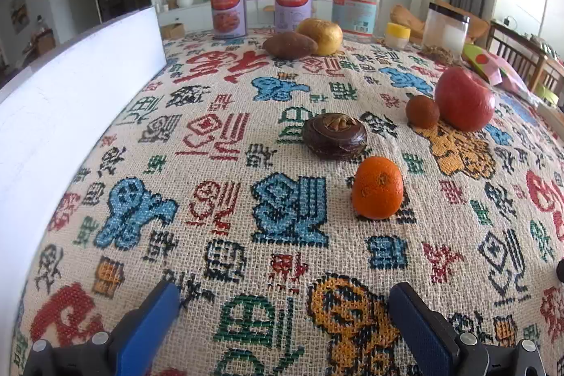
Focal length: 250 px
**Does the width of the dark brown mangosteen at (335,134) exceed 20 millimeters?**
Yep.

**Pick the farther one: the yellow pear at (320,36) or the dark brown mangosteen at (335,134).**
The yellow pear.

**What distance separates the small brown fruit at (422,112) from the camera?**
17.7 centimeters.

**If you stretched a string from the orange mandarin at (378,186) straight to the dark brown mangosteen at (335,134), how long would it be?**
4.9 centimeters.

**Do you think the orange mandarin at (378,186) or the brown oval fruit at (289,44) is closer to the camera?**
The orange mandarin.

